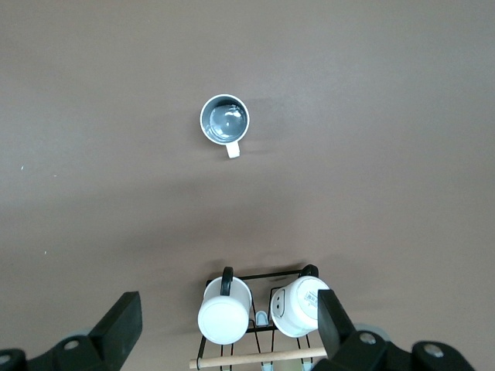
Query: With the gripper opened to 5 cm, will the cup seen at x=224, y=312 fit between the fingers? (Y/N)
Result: N
